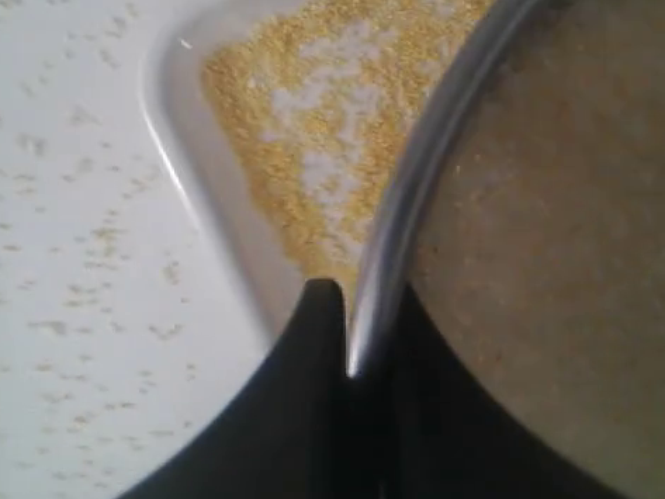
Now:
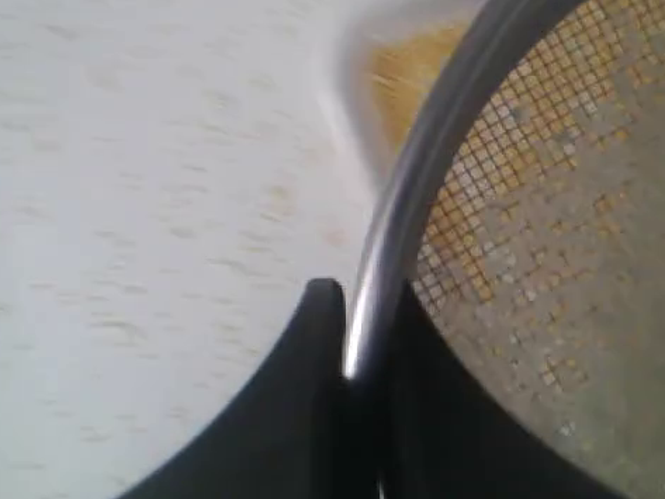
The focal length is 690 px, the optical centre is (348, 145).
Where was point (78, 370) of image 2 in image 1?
out of view
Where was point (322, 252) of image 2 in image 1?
[190, 292]
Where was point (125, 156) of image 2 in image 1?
out of view
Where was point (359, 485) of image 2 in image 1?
on the gripper
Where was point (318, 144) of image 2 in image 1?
[165, 171]
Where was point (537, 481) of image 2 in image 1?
on the gripper
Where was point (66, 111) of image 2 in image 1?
out of view
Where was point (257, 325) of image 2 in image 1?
[128, 387]
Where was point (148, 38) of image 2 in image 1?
out of view
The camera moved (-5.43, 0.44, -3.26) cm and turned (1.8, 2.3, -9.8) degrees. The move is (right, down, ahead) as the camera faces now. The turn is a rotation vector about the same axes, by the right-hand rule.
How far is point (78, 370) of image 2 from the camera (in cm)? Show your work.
Match in image 1: out of view, so can't triangulate
Depth by eye ~ 22.6 cm
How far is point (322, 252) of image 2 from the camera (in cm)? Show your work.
Match in image 1: (190, 292)
Lens distortion: small
With the camera's turn undone = (190, 292) rotated by (-1.8, -2.3, 9.8) degrees = (134, 284)
Shift in x = 134 - 322 = -188 px
Pixels from centre = 134 - 348 = -214 px
Depth = (focal length * move right - pixels from centre * move ahead) / shift = (690 * (-5.43) - (-214) * (-3.26)) / (-188) = (-3746.7 - 697.64) / (-188) = -4444.34 / (-188) = 23.6 cm
